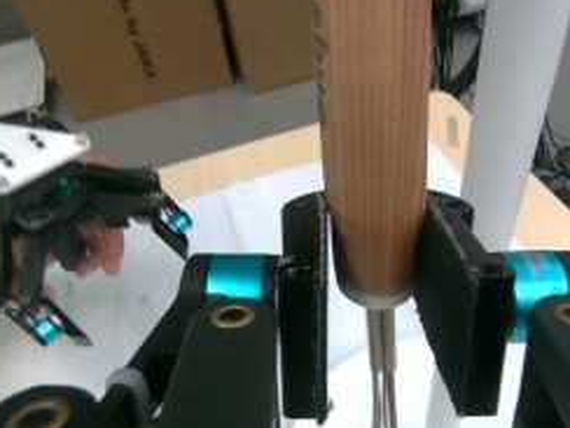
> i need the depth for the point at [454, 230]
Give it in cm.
8.3
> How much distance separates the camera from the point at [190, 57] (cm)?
199.4
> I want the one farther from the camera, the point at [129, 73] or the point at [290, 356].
point at [129, 73]
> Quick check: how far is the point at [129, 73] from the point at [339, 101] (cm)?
203.9
